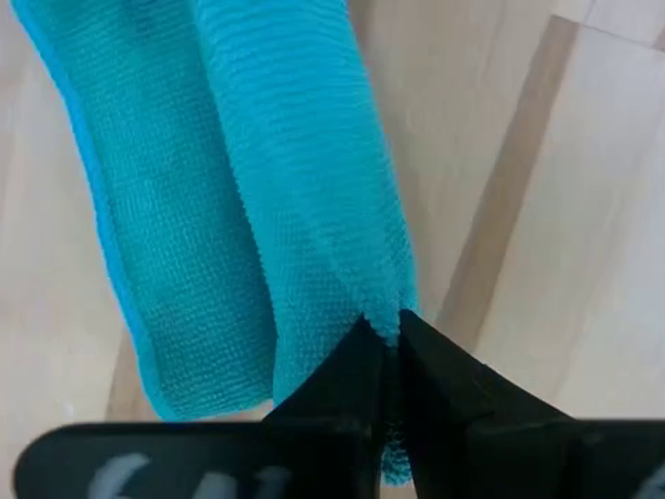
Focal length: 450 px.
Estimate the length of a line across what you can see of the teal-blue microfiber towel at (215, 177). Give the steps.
True span ≈ 7.7 cm
Edges: (98, 218), (377, 122)
Span in the image = √((377 - 98)² + (218 - 122)²) = 295 px
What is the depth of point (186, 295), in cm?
11.9
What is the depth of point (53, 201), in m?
0.130
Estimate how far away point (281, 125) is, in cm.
10.4
